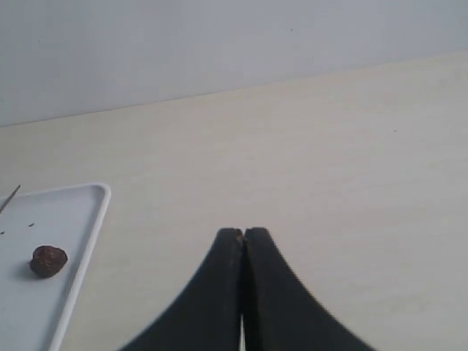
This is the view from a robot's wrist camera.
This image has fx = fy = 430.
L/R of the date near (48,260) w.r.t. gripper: Left
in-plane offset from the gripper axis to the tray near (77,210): Left by 17.3 cm, down by 16.5 cm
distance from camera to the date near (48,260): 38.4 cm
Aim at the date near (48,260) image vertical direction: Down
